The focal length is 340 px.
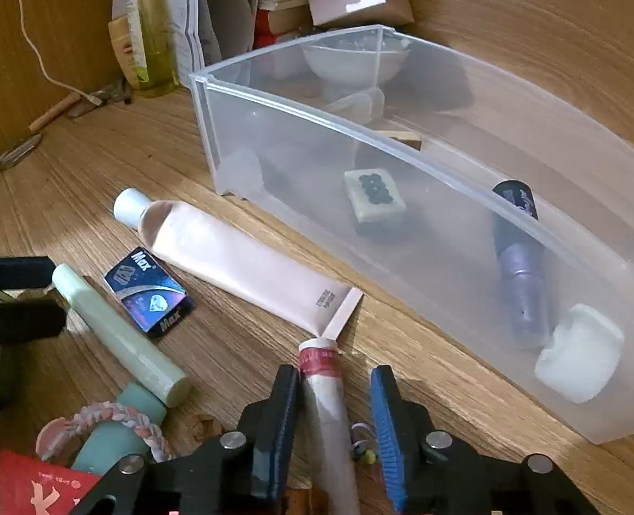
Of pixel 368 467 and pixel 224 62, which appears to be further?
pixel 224 62

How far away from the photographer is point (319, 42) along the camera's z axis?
7.10 inches

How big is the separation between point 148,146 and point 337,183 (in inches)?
7.81

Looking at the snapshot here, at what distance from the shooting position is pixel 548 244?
0.075m

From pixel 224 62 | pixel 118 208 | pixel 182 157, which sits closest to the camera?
pixel 224 62

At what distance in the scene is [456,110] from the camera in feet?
0.714

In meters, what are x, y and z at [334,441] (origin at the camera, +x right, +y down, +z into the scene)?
(0.005, 0.060, 0.098)

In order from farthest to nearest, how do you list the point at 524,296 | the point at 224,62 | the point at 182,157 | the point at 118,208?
the point at 182,157, the point at 118,208, the point at 224,62, the point at 524,296

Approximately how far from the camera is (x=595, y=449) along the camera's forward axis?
96 millimetres

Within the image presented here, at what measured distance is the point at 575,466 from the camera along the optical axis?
9.4 centimetres

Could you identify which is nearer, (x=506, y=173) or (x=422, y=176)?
(x=422, y=176)

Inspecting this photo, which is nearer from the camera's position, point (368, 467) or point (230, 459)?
point (230, 459)

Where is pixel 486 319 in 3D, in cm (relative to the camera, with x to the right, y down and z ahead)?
(6.3, 2.2, 11.3)

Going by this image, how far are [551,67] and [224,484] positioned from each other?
35.5 centimetres

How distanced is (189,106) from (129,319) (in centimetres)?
23.1

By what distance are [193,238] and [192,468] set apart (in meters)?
0.119

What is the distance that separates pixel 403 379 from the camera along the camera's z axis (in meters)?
0.127

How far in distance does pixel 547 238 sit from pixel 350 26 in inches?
10.87

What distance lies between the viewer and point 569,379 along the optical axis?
0.094m

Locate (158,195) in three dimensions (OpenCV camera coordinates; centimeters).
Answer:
(-10.3, -4.2, 20.0)

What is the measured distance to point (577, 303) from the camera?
0.077 metres

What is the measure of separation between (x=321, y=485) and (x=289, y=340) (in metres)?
0.062

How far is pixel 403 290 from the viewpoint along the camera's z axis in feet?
0.463
